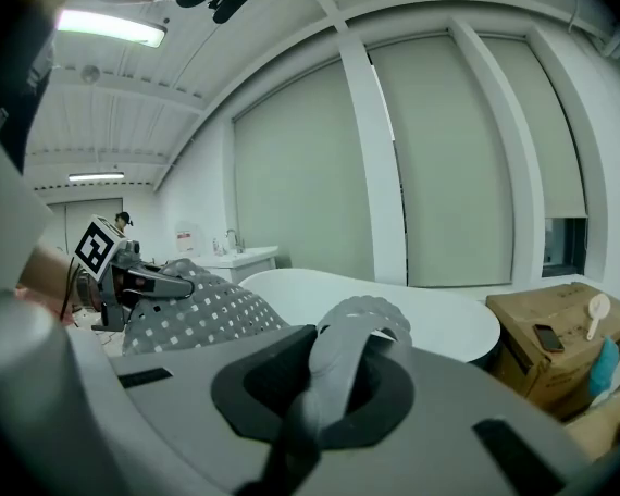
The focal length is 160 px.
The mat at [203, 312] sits 0.25 meters from the camera.
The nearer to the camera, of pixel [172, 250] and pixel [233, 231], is pixel [233, 231].
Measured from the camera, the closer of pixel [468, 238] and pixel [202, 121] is pixel [468, 238].
